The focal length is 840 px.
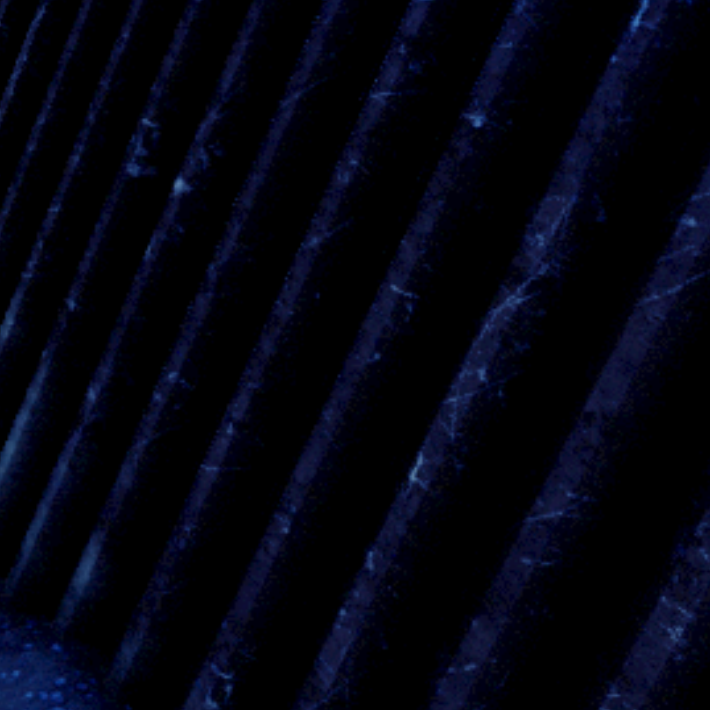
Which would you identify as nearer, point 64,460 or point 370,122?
point 370,122

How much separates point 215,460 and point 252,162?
4.98ft

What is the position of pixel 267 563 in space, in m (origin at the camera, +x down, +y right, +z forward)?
(0.90, -0.41, 4.12)

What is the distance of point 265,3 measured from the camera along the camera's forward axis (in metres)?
4.13

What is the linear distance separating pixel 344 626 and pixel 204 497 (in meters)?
0.96

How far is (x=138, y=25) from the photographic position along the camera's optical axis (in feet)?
15.6

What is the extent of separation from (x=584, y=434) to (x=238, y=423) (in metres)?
1.72

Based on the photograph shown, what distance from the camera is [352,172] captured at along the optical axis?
3811 mm

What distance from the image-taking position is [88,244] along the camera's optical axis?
497 centimetres

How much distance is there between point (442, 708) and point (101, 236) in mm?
3001

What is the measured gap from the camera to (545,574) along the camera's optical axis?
11.0 ft

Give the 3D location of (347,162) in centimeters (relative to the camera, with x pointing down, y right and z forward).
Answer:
(-91, -4, 383)

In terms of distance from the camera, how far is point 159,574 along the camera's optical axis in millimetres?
4551

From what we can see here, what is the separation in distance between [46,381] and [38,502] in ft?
2.51

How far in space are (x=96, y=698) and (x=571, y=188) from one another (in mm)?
3480

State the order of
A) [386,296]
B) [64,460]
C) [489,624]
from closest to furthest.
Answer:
[489,624], [386,296], [64,460]

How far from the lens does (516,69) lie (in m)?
3.34

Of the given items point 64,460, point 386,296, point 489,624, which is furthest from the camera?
point 64,460

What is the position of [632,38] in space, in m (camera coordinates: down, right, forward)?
(-1.19, 1.04, 3.03)

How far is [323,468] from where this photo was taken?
13.0 feet

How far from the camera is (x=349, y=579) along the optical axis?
12.8 feet

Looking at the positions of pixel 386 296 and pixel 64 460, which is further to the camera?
pixel 64 460
